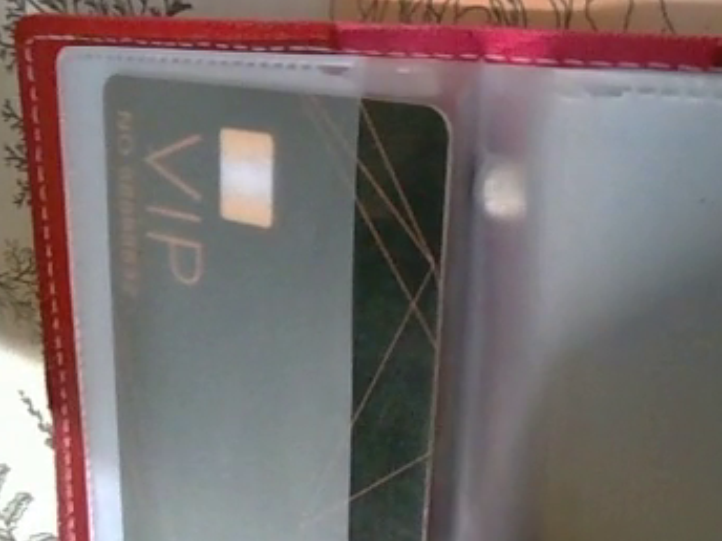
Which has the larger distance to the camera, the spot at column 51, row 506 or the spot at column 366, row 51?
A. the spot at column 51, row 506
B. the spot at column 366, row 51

A

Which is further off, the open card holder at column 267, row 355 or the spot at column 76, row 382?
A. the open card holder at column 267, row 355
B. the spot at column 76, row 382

B

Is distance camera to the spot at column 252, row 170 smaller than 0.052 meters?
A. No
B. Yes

A

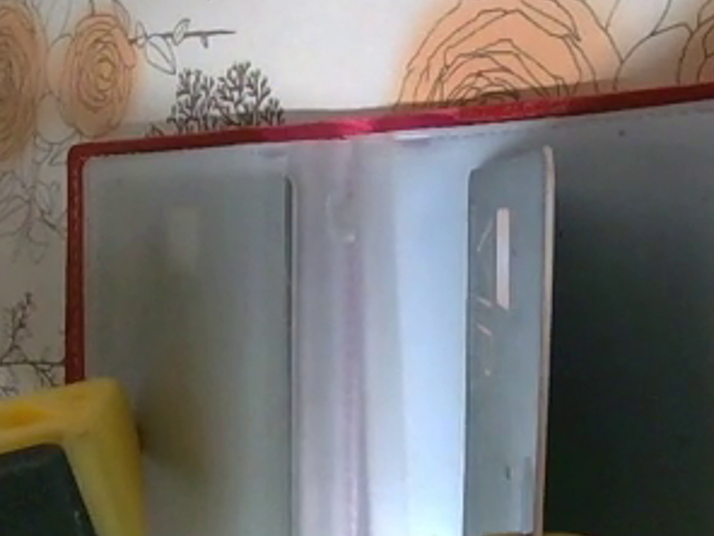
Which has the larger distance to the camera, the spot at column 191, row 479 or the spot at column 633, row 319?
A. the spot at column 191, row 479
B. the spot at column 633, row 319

A

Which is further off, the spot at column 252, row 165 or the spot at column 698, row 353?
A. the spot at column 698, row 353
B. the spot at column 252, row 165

B

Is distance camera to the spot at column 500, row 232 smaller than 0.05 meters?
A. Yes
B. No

B

